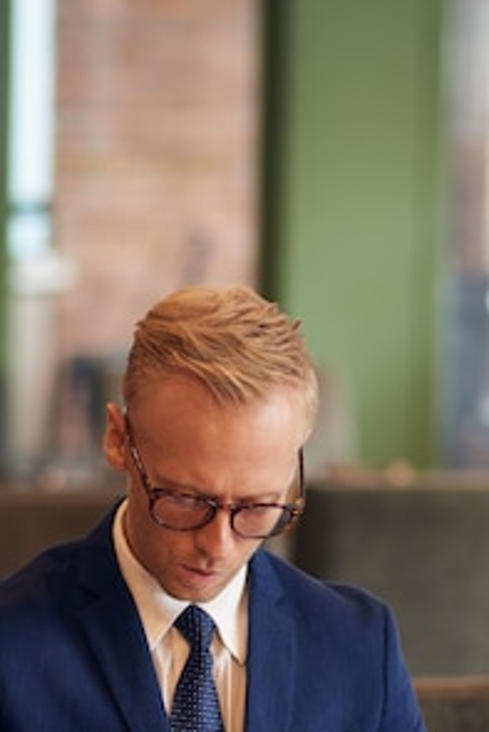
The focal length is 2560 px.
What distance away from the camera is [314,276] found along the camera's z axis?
765 centimetres

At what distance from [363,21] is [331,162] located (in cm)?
42

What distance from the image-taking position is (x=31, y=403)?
29.6 ft

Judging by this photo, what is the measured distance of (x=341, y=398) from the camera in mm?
7215

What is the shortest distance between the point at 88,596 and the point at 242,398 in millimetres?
293

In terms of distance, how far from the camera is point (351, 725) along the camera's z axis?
2.54 metres

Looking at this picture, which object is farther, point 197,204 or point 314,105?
point 197,204

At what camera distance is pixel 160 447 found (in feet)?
7.73

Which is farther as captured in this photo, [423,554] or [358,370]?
[358,370]

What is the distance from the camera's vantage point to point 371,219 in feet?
25.2

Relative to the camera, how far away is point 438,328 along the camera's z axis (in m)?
7.94

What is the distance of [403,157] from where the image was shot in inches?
303

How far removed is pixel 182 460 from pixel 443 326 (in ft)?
18.6

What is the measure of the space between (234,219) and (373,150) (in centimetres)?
139

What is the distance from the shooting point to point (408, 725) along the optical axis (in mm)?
2600

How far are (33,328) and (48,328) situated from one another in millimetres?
52

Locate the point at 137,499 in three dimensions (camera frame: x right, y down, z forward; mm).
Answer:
(-102, 128, 2443)

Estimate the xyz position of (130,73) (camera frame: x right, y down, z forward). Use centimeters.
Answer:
(-40, -102, 898)

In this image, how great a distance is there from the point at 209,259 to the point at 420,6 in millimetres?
1589

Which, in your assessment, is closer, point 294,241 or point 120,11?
point 294,241

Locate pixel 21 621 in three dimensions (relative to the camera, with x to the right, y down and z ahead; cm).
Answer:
(-22, 25, 247)

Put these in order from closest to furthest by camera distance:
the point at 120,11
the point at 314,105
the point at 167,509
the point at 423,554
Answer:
the point at 167,509 < the point at 423,554 < the point at 314,105 < the point at 120,11

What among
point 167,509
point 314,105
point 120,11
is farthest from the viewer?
point 120,11
